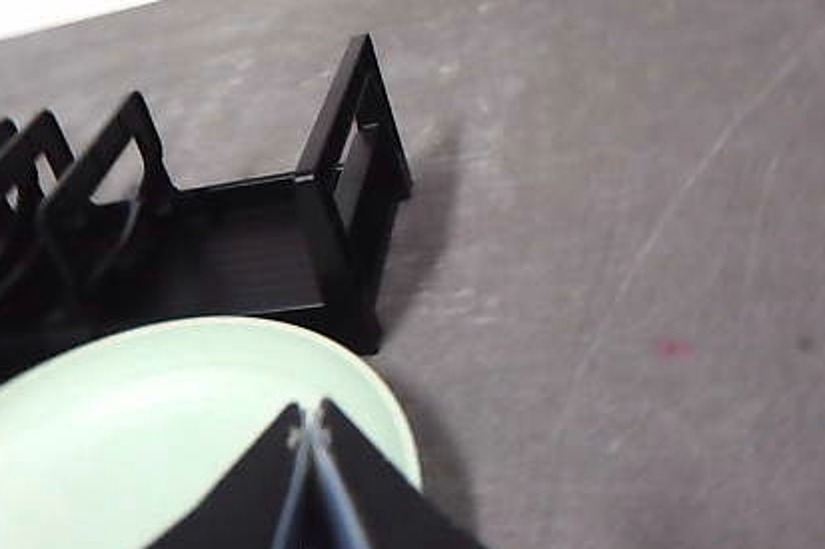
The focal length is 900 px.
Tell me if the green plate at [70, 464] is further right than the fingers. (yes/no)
No.

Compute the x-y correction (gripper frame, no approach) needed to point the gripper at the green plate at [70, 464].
0.090 m to the left, 0.125 m down.

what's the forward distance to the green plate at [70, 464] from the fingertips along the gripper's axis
Roughly 0.171 m.

